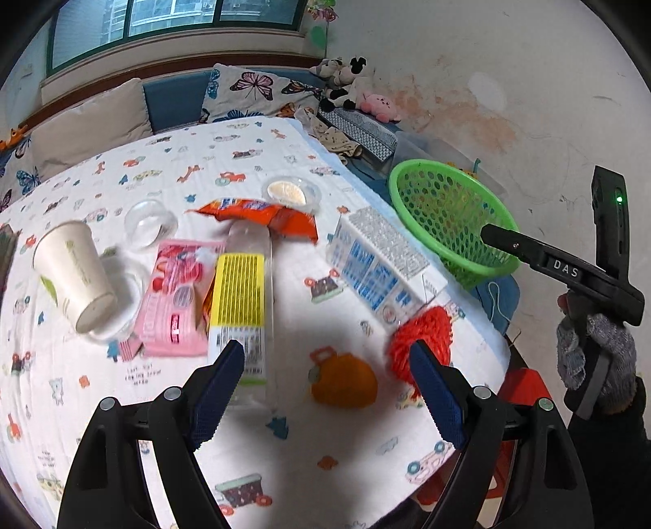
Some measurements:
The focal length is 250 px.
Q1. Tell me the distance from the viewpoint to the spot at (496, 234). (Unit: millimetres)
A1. Around 175 mm

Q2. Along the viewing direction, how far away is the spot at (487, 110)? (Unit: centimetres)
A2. Around 68.6 cm

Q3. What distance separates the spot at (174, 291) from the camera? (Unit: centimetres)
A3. Around 17.2 cm

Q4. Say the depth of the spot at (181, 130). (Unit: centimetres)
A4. Around 41.3 cm

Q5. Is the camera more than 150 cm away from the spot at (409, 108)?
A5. No

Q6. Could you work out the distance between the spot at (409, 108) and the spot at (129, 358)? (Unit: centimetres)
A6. Around 137.0 cm

